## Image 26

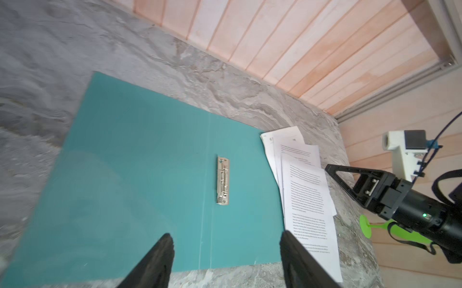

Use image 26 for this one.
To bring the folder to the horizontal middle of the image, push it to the right.
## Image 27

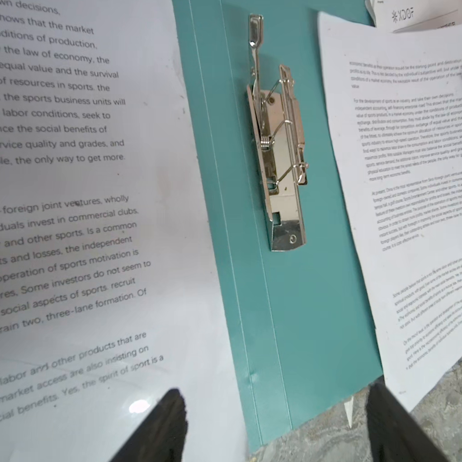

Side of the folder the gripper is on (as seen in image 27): left
